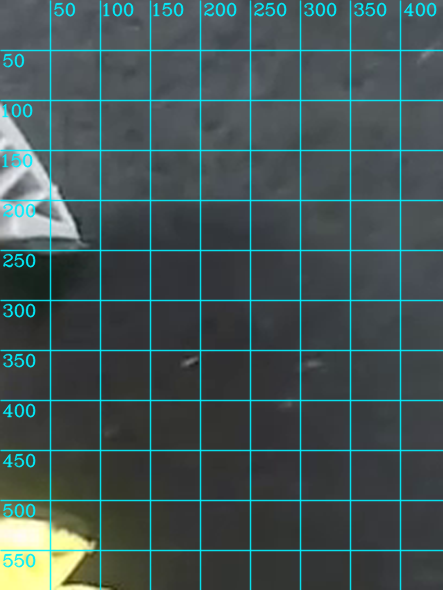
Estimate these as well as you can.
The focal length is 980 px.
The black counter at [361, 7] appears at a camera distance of 12.5 centimeters.
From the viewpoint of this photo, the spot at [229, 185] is 12.8 centimeters away.
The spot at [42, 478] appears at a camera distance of 13.3 centimeters.
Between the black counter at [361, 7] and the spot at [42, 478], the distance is 7.4 centimeters.
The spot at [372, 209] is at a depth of 12.2 centimeters.
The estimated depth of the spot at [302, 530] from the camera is 12.2 centimeters.
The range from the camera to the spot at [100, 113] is 13.5 centimeters.
